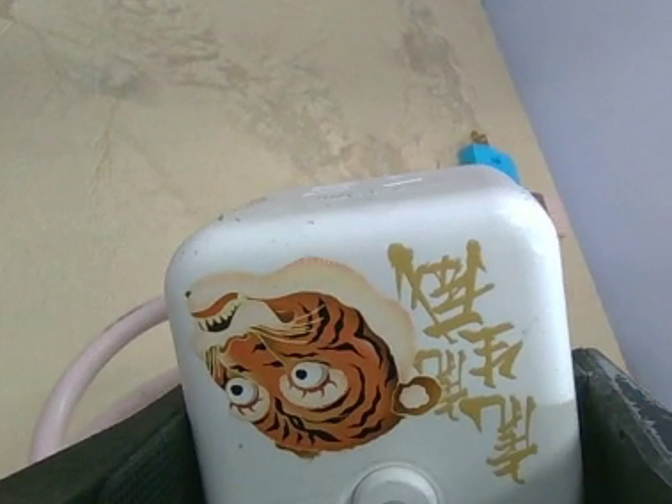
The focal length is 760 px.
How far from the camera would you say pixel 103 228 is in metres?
0.376

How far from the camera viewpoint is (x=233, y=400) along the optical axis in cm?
10.8

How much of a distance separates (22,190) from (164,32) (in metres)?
0.140

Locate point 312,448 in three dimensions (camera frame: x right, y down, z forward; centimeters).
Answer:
(-0.3, 2.7, 10.9)

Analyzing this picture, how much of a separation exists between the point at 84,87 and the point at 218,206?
0.293 feet

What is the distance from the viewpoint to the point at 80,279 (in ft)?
1.175

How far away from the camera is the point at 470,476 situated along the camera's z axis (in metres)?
0.108

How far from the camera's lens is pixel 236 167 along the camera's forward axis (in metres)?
0.449

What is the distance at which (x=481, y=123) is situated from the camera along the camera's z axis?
684mm

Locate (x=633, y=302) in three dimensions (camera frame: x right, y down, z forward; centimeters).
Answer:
(31.1, 5.3, 76.1)

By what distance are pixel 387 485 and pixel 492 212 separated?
0.041 m

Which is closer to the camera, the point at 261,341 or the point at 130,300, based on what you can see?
the point at 261,341

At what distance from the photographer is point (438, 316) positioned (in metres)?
0.105

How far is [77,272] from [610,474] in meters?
0.293

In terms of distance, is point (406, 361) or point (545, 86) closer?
point (406, 361)

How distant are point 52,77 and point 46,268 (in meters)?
0.098

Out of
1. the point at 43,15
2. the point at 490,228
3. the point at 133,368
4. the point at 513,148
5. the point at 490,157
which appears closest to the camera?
the point at 490,228

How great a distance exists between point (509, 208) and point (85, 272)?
0.291 m

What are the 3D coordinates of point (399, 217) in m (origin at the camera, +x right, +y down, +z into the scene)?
(0.009, -0.005, 0.104)

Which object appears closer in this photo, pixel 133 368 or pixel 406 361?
pixel 406 361

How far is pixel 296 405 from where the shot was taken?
4.23 inches

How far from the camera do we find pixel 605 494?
4.46 inches

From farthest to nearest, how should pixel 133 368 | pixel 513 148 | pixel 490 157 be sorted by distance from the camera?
pixel 513 148, pixel 490 157, pixel 133 368
